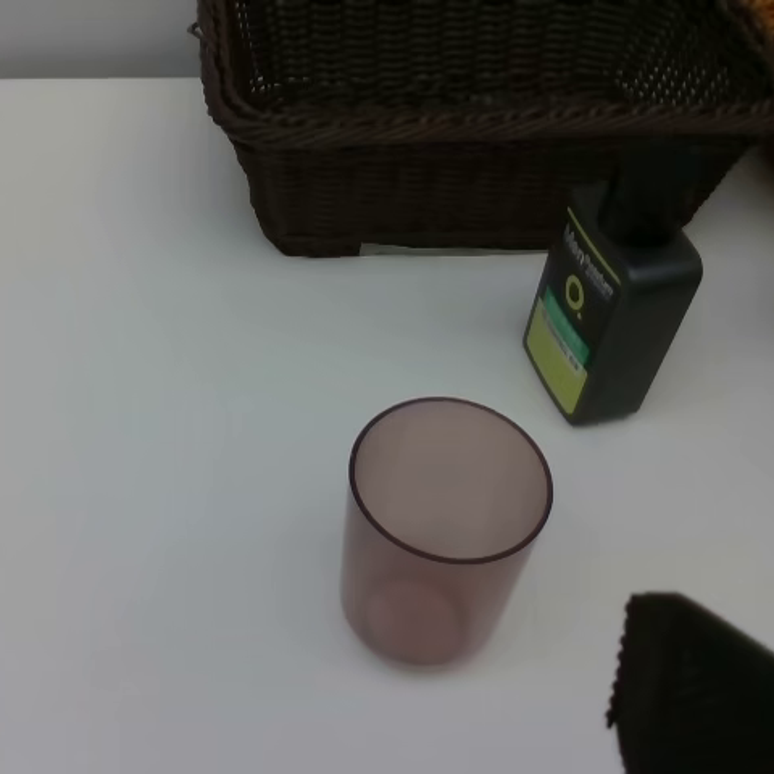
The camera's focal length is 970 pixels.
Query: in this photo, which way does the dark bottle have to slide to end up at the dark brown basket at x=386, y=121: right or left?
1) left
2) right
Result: 1
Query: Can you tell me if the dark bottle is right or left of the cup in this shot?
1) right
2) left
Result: 1
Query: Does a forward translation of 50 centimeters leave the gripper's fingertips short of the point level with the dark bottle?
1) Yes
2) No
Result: 2
